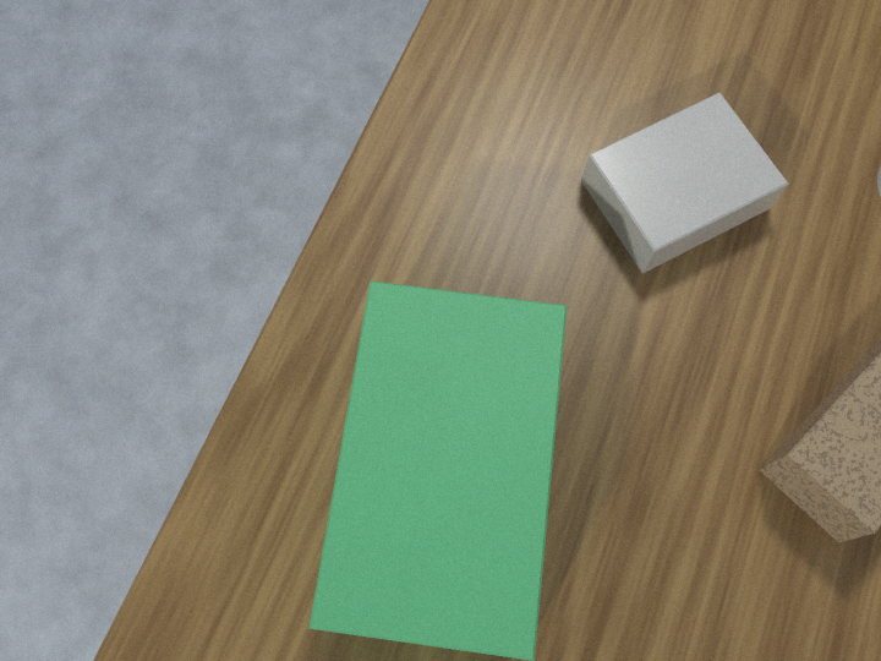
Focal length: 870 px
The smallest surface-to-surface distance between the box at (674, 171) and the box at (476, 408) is 0.054 meters.
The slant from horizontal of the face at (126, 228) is 0°.
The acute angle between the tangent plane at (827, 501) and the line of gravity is 0°.
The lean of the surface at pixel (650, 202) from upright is 90°.
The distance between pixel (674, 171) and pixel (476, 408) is 0.145 meters.
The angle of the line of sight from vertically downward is 20°.
